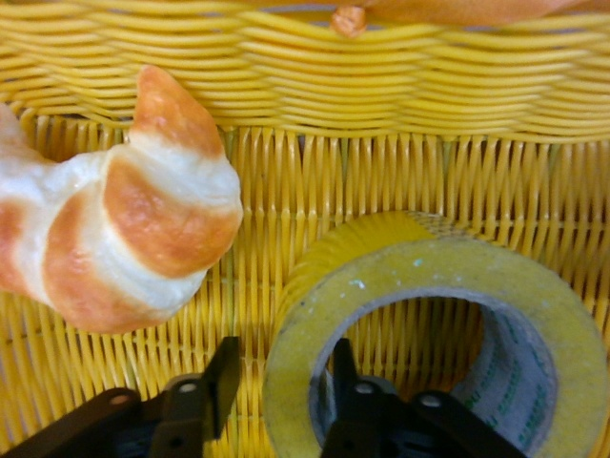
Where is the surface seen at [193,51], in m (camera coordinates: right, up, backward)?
(-0.034, 0.053, -0.107)

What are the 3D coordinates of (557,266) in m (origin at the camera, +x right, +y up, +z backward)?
(0.107, -0.014, -0.157)

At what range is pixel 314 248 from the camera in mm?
149

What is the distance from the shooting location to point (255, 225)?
0.521 feet

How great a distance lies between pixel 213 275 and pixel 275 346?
0.06 m

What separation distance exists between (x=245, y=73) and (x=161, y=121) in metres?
0.03

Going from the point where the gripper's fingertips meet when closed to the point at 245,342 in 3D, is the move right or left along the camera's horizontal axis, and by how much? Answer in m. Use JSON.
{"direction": "left", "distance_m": 0.019}

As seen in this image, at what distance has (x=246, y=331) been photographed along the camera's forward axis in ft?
0.55

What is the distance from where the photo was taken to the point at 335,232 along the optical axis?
147 millimetres

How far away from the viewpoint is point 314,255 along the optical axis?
14.1 centimetres

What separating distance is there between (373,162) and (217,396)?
0.359 ft

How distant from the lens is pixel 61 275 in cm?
11.2

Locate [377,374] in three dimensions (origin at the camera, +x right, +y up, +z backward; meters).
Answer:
(0.032, -0.066, -0.171)

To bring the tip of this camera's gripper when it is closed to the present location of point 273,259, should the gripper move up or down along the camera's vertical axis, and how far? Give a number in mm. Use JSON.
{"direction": "up", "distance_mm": 51}

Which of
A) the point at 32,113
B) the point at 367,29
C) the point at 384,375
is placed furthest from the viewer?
the point at 384,375

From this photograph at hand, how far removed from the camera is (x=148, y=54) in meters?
0.11

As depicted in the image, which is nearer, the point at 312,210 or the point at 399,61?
the point at 399,61

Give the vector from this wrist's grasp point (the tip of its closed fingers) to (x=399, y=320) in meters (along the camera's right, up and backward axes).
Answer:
(0.051, 0.023, -0.001)

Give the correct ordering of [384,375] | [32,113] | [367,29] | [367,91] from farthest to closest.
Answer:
[384,375]
[32,113]
[367,91]
[367,29]

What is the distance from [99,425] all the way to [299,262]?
0.282 ft

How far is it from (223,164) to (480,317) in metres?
0.13

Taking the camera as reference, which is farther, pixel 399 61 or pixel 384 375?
pixel 384 375

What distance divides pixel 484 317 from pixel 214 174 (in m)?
0.13

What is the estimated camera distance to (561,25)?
0.09 metres

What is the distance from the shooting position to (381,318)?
168mm

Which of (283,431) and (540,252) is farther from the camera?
(540,252)

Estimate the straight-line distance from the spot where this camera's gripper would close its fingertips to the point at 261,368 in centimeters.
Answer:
1.3
